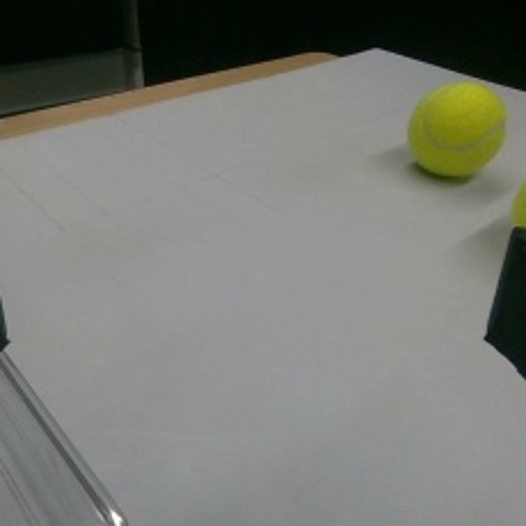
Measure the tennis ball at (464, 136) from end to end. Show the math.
Actual size ≈ 6.3 cm
Edge pixels: (424, 96), (487, 159)
Apparent size = √((487 − 424)² + (159 − 96)²) = 89 px
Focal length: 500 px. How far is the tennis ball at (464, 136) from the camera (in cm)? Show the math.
Distance = focal length × actual size / apparent size = 500 × 6.3 / 89 = 35.4 cm
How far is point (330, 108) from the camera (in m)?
0.484
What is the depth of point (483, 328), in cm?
24.7
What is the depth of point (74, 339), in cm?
23.1
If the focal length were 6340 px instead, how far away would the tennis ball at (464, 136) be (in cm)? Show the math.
Distance = focal length × actual size / apparent size = 6340 × 6.3 / 89 = 448.8 cm
